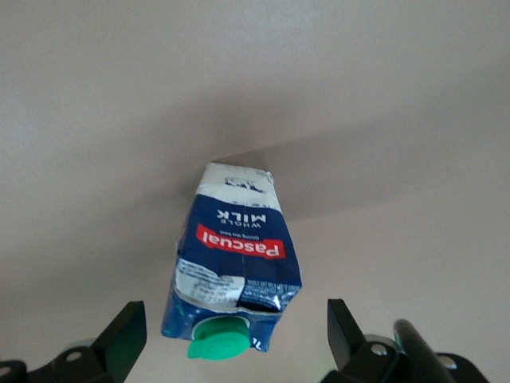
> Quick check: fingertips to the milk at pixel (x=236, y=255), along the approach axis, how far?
~0.022 m.
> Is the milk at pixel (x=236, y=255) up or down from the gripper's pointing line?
Up.
